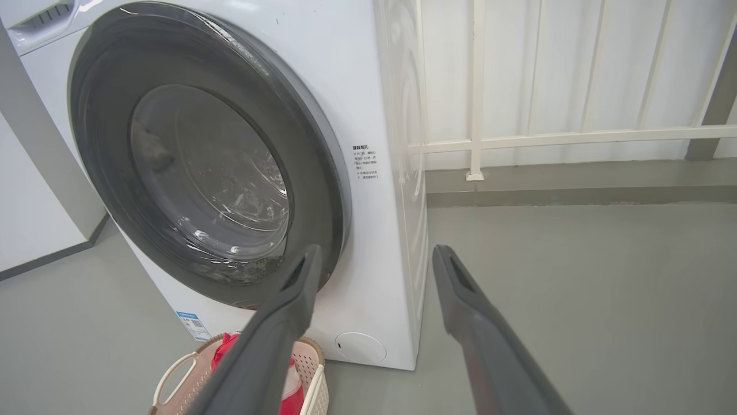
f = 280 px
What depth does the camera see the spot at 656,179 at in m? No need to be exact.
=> 0.95 m
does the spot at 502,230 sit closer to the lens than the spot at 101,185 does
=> no
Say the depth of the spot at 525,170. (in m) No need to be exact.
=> 1.16 m
